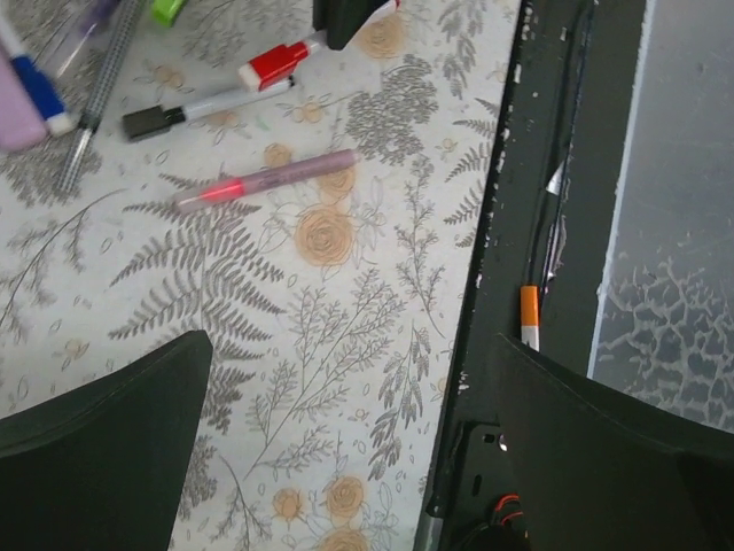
Operator: Work out how far the black rail near column 512, row 172 is from the camera's viewpoint.
Robot: roughly 38.0 cm
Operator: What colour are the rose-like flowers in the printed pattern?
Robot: Pale orange or peach
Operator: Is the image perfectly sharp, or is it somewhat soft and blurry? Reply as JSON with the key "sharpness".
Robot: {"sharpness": "somewhat soft and blurry"}
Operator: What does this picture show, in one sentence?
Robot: Several pens and markers lie on a surface covered with a floral and fern print, beside a dark frame edge, with dark gripper fingers at the bottom of the view.
Operator: Estimate depth: the surface at column 554, row 330.
Robot: roughly 39.3 cm
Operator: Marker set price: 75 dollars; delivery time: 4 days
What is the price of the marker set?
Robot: 75 dollars
